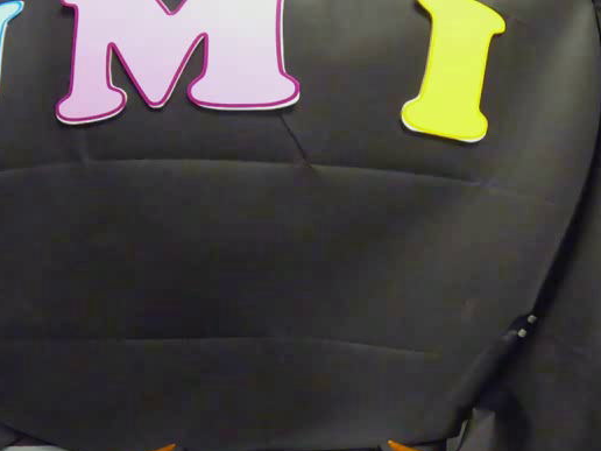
**Question:** delta depth point x=408, y=395 vs point x=21, y=224 (cm)? Reply in plain English.
**Answer:** Depth-wise, point x=408, y=395 exceeds point x=21, y=224 by 13.0 centimeters.

**Question:** what depth is the black cloth wall at x=227, y=267 at
I need it in cm. Reply in plain English.
**Answer:** From the viewpoint of this photo, the black cloth wall at x=227, y=267 is 48.8 centimeters away.

**Question:** What's the distance from my viewpoint to point x=111, y=69 (cm)? Reply in plain English.
**Answer:** The picture puts point x=111, y=69 at a depth of 38.6 centimeters.

**Question:** If I'm looking through this camera, how far away is point x=66, y=134 (cm)? Reply in plain English.
**Answer:** The z-distance from the camera to point x=66, y=134 is 41.0 centimeters.

